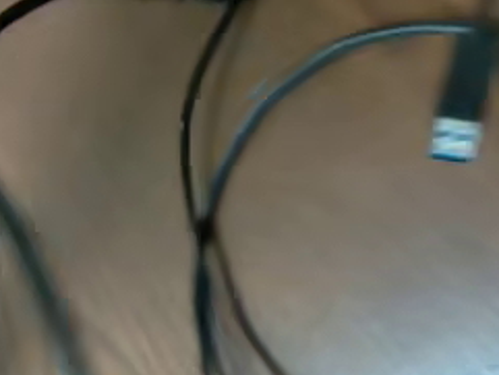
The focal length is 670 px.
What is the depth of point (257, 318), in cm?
27.1
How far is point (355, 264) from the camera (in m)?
0.24
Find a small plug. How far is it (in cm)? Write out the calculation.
Pixel: (460, 114)
Endpoints: (452, 159), (476, 29)
Apparent size = √((476 − 452)² + (159 − 29)²) = 132 px
Real size ≈ 4.4 cm
Depth = focal length × real size ÷ apparent size = 670 × 4.4 ÷ 132 = 22.3 cm
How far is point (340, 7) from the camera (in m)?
0.26
